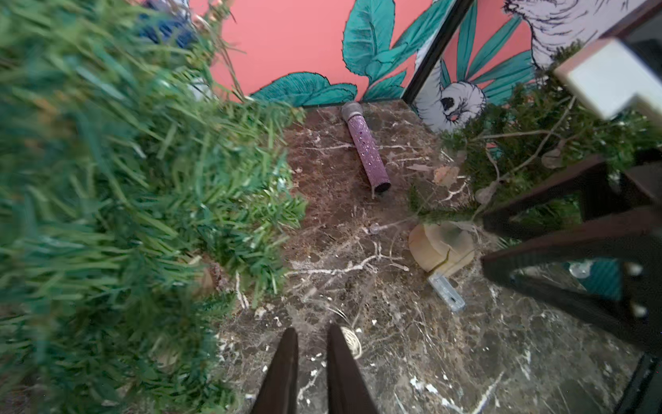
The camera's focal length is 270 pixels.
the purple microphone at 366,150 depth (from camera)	22.7 inches
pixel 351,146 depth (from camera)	24.4 inches
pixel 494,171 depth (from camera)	13.2 inches
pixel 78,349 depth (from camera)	4.9 inches
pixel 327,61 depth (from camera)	24.7 inches
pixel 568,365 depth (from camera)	18.5 inches
